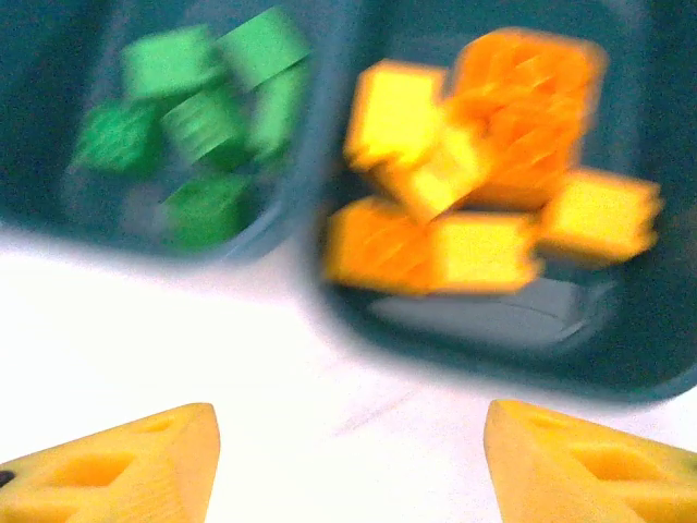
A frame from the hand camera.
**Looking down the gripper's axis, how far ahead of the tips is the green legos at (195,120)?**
15.5cm.

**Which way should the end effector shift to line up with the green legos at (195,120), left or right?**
Left.

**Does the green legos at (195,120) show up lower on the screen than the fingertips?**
No.

